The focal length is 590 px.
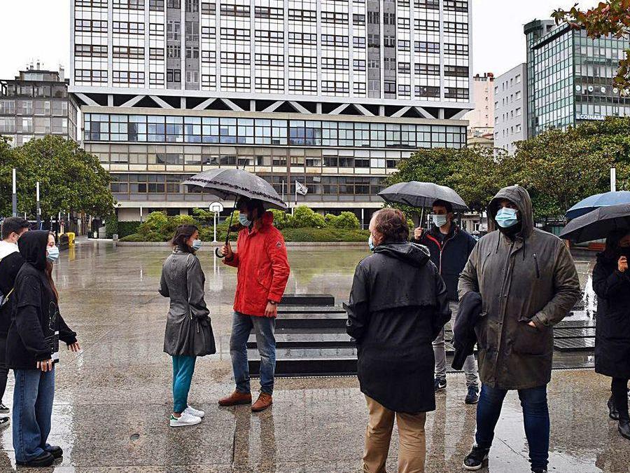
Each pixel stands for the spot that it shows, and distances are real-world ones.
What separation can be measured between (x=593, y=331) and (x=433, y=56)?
6962 cm

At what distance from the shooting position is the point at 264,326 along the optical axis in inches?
207

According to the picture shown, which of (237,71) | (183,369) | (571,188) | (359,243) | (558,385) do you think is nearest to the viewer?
(183,369)

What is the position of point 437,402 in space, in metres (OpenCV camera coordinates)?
(1.15, 1.56, 5.61)

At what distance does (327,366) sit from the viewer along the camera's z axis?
669cm

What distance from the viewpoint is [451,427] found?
196 inches

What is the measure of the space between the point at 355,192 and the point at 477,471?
2738 inches

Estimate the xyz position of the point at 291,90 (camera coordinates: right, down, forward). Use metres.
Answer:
(-2.80, -17.37, 70.01)

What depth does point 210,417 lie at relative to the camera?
16.7ft

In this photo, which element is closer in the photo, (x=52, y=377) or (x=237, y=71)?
(x=52, y=377)

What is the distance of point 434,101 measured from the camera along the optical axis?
74100 mm

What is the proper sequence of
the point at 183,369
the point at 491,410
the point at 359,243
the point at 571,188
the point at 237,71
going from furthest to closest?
the point at 237,71
the point at 359,243
the point at 571,188
the point at 183,369
the point at 491,410

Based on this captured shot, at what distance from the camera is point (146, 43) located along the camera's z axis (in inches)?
2566

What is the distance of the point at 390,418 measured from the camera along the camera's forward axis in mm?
3531

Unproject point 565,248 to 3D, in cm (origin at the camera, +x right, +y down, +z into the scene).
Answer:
(163, 8, 392)

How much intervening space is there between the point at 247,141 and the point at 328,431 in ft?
218

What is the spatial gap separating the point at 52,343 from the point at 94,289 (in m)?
11.7

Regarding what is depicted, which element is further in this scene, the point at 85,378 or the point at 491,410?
the point at 85,378

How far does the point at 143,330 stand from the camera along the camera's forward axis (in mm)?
9341

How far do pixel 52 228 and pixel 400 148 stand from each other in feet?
141

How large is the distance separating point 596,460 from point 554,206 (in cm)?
3289

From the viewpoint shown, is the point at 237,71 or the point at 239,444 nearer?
the point at 239,444

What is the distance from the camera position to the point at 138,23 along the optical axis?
64.9 metres
